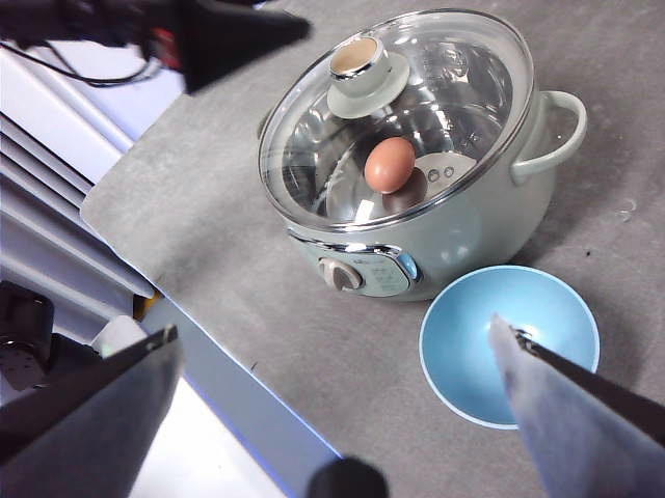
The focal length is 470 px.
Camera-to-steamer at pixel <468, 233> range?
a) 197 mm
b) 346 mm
b) 346 mm
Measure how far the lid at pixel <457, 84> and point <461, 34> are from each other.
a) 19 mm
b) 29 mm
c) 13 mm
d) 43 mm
d) 43 mm
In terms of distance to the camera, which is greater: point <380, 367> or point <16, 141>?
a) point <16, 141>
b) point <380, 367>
a) point <16, 141>
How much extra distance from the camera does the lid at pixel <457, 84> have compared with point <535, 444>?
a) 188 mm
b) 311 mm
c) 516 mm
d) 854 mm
b) 311 mm
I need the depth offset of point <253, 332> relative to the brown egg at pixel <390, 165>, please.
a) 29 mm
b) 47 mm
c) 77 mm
c) 77 mm
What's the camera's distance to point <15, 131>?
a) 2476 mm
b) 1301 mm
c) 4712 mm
b) 1301 mm
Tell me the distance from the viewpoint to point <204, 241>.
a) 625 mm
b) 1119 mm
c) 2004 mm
a) 625 mm
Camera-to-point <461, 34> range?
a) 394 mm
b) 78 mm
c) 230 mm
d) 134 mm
a) 394 mm
